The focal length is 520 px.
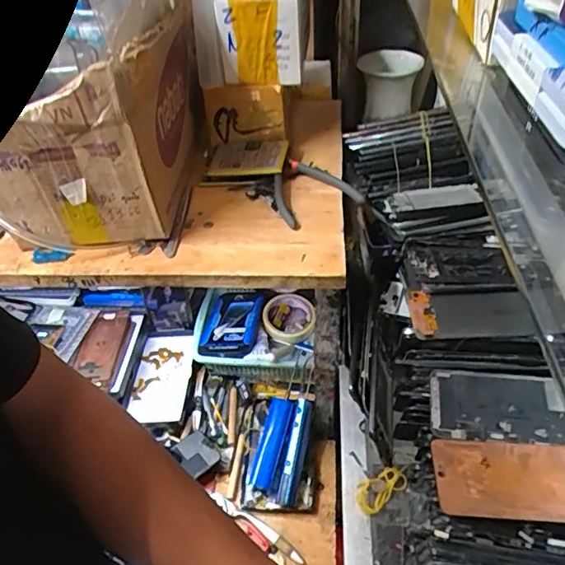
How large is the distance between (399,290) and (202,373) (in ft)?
1.290

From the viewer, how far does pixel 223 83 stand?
0.602 m

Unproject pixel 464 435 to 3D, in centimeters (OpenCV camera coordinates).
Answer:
(17.1, 14.3, 48.4)

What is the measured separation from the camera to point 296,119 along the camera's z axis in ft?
2.438

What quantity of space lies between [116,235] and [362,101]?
0.435 metres

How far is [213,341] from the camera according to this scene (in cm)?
87.0

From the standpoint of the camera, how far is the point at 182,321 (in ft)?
2.974

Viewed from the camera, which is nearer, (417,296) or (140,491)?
(140,491)

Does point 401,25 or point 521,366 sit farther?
point 401,25

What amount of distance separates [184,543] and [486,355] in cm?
34.5

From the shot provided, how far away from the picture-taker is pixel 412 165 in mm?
688

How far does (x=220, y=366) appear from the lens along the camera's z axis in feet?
2.908

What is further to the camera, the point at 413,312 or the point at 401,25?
the point at 401,25

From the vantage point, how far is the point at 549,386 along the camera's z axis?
0.502 meters

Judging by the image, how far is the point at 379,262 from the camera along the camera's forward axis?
669 millimetres

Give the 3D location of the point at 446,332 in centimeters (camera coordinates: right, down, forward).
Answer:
(16.7, 5.1, 52.5)

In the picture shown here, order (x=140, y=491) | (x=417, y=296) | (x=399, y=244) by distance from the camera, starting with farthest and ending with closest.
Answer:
(x=399, y=244)
(x=417, y=296)
(x=140, y=491)

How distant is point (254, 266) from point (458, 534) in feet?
0.971

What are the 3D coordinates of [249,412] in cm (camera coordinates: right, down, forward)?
(-5.3, 21.2, 84.4)

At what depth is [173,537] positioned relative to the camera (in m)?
0.366

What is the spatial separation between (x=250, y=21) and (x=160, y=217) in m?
0.232

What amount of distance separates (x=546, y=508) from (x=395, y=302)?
0.255 metres

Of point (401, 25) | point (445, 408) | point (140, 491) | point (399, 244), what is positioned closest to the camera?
point (140, 491)
